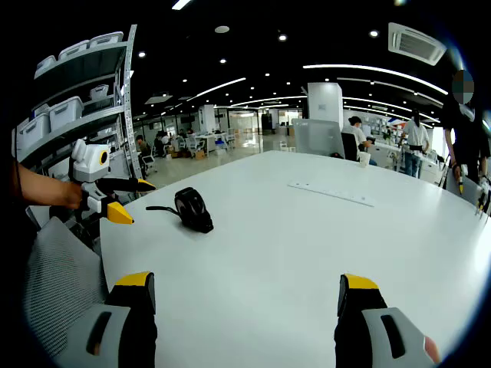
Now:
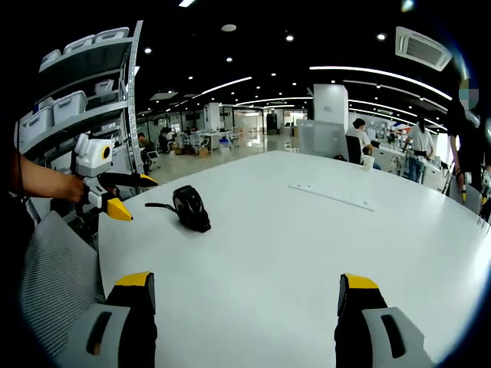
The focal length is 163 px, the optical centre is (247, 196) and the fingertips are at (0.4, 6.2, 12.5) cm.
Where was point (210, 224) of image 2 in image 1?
[212, 225]
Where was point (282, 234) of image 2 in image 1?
[284, 231]
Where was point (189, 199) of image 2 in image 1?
[191, 201]
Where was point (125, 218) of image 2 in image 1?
[126, 222]
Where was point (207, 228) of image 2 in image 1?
[210, 228]
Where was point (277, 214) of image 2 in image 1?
[278, 212]
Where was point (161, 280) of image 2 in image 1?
[162, 282]
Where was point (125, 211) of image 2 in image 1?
[126, 215]
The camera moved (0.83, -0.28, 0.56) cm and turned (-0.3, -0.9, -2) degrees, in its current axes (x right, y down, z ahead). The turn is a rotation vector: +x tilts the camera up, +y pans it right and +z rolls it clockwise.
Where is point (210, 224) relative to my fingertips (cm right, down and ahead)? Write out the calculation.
Match in image 1: (212, 225)
Lens distortion: small
Without the rotation = (212, 225) rotated by (0.3, 0.9, 2) degrees = (214, 223)
Shift in x = 214 - 210 = 4 px, too small to triangulate
Estimated depth: about 34.4 cm
Right of the camera: about -8.1 cm
Down from the camera: about 6.2 cm
Offset = (right, down, depth) - fingertips = (-8.1, 6.2, 34.4) - (0.4, 6.2, 12.5) = (-8.5, 0.0, 21.9) cm
Between the fingers? no
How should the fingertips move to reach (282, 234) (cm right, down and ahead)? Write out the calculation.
Match in image 1: (284, 231)
Lens distortion: small
Without the rotation = (284, 231) rotated by (0.3, 0.9, 2) degrees = (285, 232)
Shift in x = 285 - 282 = 3 px, too small to triangulate
Estimated depth: about 31.3 cm
Right of the camera: about 7.1 cm
Down from the camera: about 7.5 cm
Offset = (right, down, depth) - fingertips = (7.1, 7.5, 31.3) - (0.4, 6.2, 12.5) = (6.7, 1.3, 18.8) cm
Between the fingers? no
